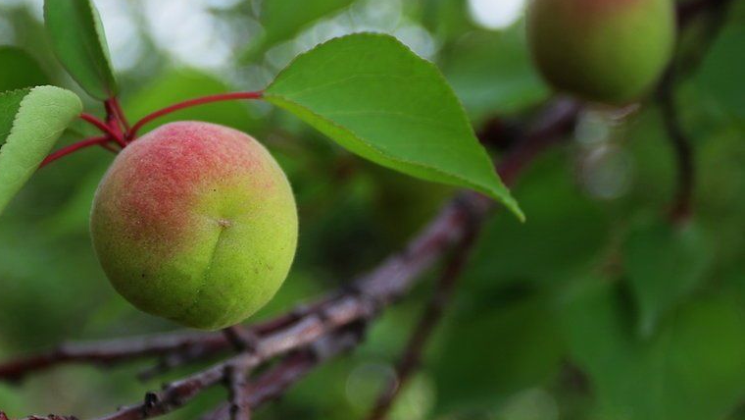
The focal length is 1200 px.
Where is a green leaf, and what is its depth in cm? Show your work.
Location: (388, 112)
Edges: (296, 59), (521, 214)
Size in the image = √((521 − 296)² + (214 − 59)²) = 273 px
Physical size ≈ 5.2 cm
Distance = focal length × physical size ÷ size in the image = 1200 × 5.2 ÷ 273 = 22.9 cm
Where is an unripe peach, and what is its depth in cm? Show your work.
Location: (196, 224)
Edges: (118, 157), (274, 292)
Size in the image = √((274 − 118)² + (292 − 157)²) = 206 px
Physical size ≈ 3.8 cm
Distance = focal length × physical size ÷ size in the image = 1200 × 3.8 ÷ 206 = 22.1 cm
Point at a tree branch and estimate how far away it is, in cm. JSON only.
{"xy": [665, 89], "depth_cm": 36.1}
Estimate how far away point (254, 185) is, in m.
0.226
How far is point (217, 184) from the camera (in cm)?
22.3
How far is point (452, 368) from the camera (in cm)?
39.6
